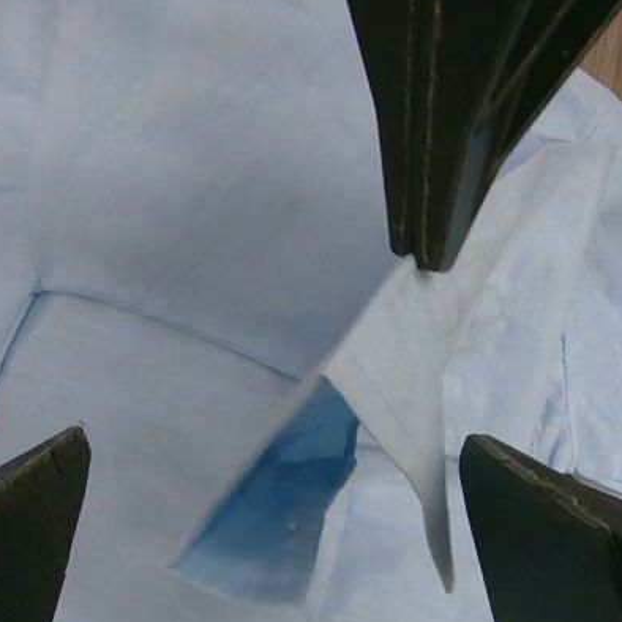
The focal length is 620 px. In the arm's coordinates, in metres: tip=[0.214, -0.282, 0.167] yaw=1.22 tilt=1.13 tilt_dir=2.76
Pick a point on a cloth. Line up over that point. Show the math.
Cloth: at (123, 240)
Where the gripper would land: (268, 488)
Offset right in the image ≈ -0.074 m
Offset up in the image ≈ 0.123 m
Image right, in the arm's axes = (cos(yaw), sin(yaw)) = (cos(1.22), sin(1.22)) = (0.344, 0.939)
Image up, in the arm's axes = (-sin(yaw), cos(yaw)) = (-0.939, 0.344)
Move = offset right × image right + offset up × image up = -0.074 × (0.344, 0.939) + 0.123 × (-0.939, 0.344) = (-0.141, -0.027) m
Goal = tip + move = (0.214, -0.282) + (-0.141, -0.027) = (0.073, -0.309) m
Distance to move = √((-0.141)² + (-0.027)²) = 0.144 m
Lined up before moving (within 0.02 m)? 0.144 ≥ 0.02, so no
